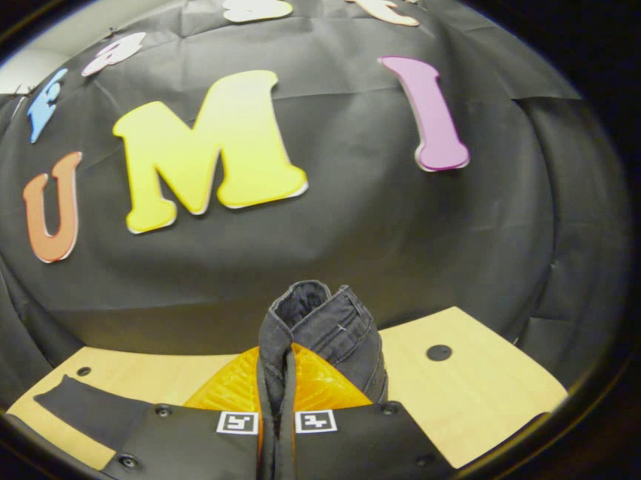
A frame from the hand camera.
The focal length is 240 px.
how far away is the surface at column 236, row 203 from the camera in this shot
386 millimeters
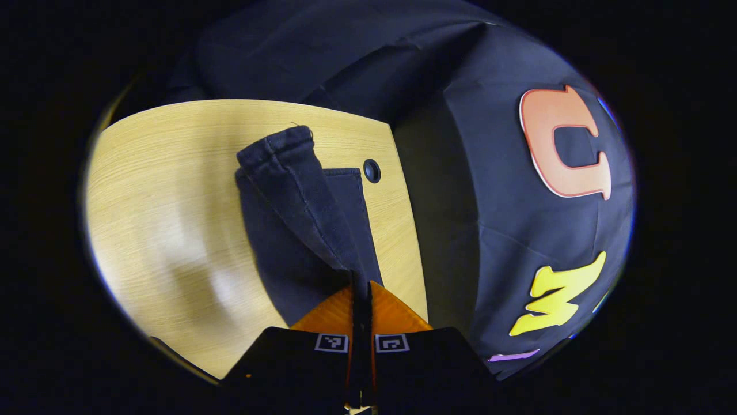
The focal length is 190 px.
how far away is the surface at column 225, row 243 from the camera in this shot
139 millimeters
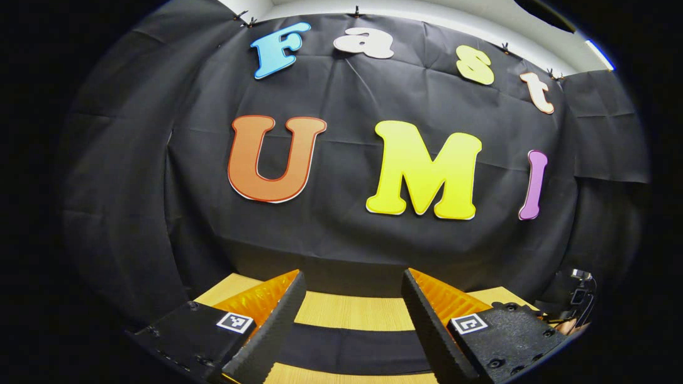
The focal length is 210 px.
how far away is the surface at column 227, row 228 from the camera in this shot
537 millimeters
